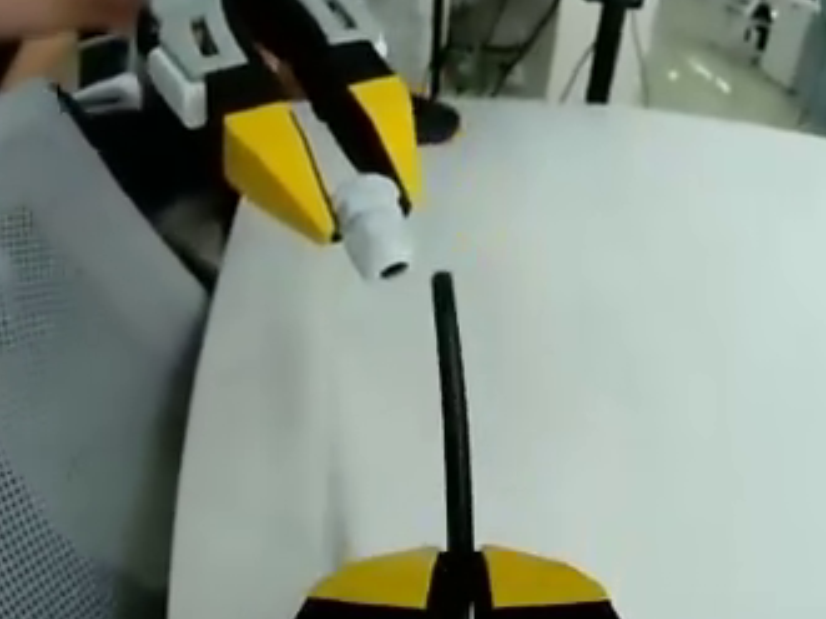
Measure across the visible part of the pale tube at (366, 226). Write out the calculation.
True size ≈ 2.0 cm
Edge pixels: (339, 235), (406, 214)
Apparent size = √((406 − 339)² + (235 − 214)²) = 70 px
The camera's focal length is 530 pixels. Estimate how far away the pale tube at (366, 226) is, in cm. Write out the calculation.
Distance = focal length × true size ÷ apparent size = 530 × 2.0 ÷ 70 = 15.1 cm
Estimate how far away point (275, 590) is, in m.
0.18
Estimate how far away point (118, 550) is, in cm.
18.0
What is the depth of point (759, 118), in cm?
258.0
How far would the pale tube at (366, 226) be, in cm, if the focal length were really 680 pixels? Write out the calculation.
Distance = focal length × true size ÷ apparent size = 680 × 2.0 ÷ 70 = 19.4 cm
